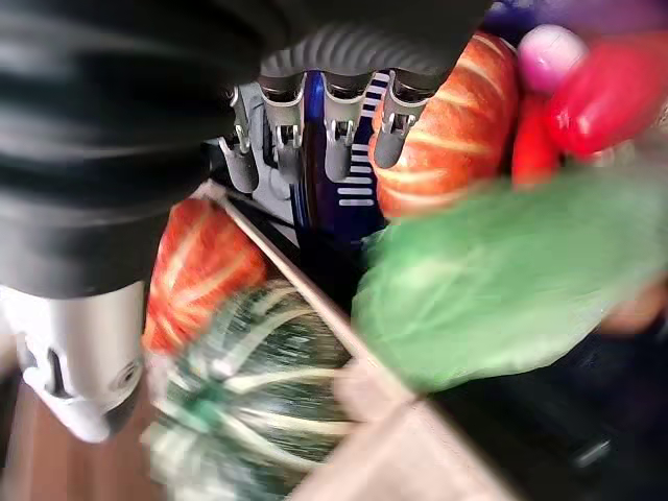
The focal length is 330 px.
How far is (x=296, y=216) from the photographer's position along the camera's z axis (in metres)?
0.488

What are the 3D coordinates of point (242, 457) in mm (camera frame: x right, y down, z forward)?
(-56, 150, 267)

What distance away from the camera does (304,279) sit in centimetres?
32.4

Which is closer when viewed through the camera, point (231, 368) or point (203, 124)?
point (203, 124)

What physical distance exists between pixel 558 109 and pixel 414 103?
0.927ft

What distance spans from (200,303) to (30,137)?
0.368m

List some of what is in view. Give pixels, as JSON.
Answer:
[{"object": "orange pumpkin", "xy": [449, 116]}, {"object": "striped green squash", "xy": [261, 397]}]

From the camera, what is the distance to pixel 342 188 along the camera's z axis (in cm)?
47.9

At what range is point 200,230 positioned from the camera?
41.3cm

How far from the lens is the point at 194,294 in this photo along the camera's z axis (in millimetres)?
395

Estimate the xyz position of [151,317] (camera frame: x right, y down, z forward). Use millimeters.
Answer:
(-199, 60, 414)

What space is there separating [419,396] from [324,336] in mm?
96

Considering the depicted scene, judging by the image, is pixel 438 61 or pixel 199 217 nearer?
pixel 438 61

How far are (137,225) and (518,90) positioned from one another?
1.387 ft

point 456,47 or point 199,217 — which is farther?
point 199,217

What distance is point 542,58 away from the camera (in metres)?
0.321

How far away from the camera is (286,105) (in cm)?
13.3

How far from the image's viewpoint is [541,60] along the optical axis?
32.2 centimetres
